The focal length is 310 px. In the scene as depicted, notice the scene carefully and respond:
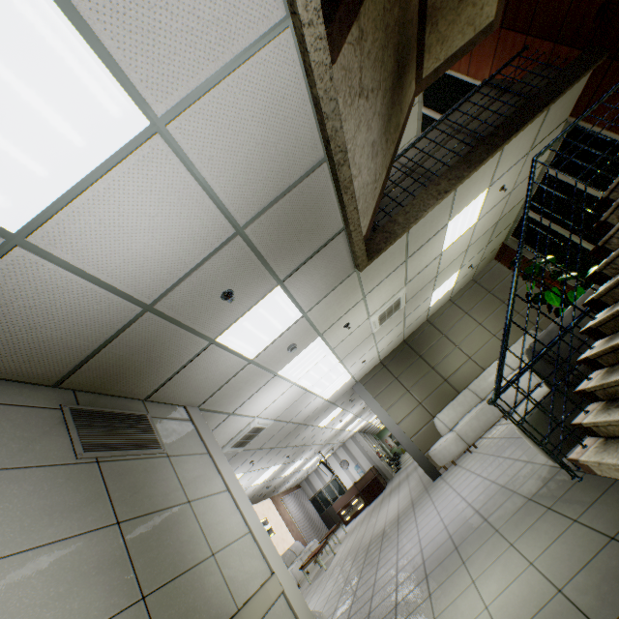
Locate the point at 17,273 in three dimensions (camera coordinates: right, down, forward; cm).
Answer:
(-171, -21, 181)

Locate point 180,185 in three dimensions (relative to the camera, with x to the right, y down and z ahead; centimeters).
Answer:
(-86, -83, 206)

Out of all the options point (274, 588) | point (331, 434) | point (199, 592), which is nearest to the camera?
point (199, 592)

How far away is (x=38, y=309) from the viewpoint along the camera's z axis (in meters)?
2.03

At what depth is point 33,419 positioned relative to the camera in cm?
220

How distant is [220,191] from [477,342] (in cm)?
921

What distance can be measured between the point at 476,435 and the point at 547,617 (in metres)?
6.42

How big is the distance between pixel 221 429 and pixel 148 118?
16.1 feet

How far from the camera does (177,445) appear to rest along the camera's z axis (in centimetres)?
337

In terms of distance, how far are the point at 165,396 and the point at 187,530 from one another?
1.47 m

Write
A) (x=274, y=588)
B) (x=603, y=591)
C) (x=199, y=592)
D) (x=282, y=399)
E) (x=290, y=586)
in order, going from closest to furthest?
(x=603, y=591) → (x=199, y=592) → (x=274, y=588) → (x=290, y=586) → (x=282, y=399)

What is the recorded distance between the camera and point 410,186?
16.6ft

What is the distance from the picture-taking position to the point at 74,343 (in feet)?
7.80

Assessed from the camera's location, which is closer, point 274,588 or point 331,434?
point 274,588

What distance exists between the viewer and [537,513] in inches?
120

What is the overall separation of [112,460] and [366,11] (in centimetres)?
435

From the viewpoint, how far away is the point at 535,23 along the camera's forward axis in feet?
16.7

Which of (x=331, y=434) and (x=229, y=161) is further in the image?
(x=331, y=434)

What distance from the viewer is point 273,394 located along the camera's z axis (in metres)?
5.82

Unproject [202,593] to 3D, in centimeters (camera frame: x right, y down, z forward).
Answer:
(-80, 212, 232)

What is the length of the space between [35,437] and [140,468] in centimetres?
87

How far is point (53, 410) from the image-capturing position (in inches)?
94.2

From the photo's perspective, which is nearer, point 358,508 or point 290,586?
point 290,586
